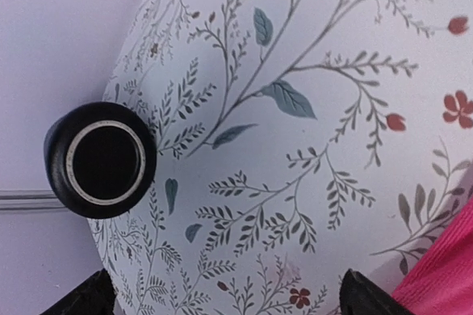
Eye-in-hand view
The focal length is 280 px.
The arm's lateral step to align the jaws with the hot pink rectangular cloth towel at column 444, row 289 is 76mm right.
